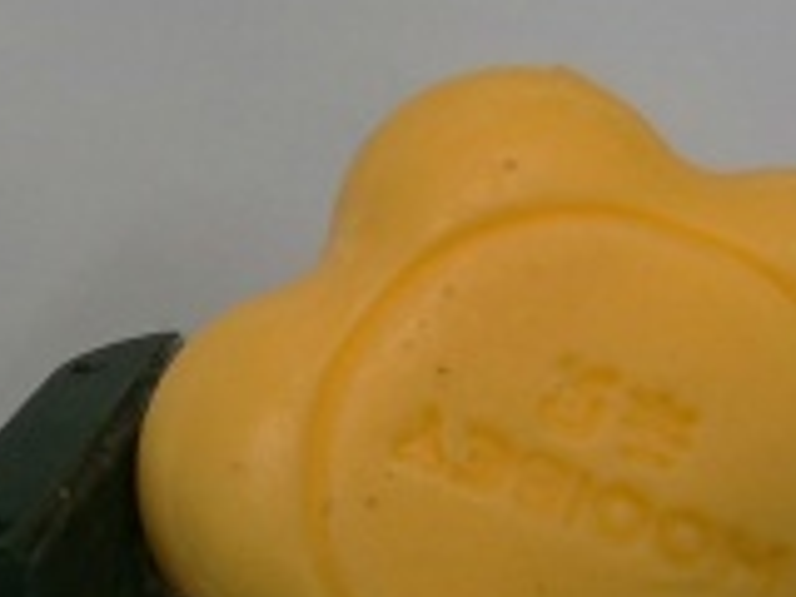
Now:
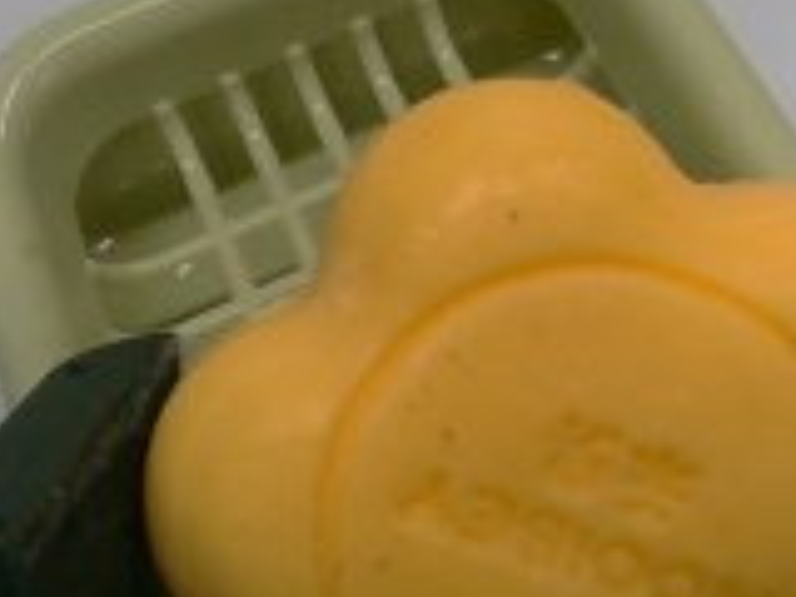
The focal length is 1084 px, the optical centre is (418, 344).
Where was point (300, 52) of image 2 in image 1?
out of view
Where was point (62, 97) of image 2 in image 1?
out of view
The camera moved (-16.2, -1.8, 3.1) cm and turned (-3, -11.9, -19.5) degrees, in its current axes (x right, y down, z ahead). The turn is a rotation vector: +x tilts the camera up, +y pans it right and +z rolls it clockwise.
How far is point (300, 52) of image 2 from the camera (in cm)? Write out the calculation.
Same point in image 1: out of view, so can't triangulate
Depth by eye ≈ 13.3 cm
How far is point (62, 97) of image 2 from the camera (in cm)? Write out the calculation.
Same point in image 1: out of view, so can't triangulate
Depth by eye ≈ 12.4 cm
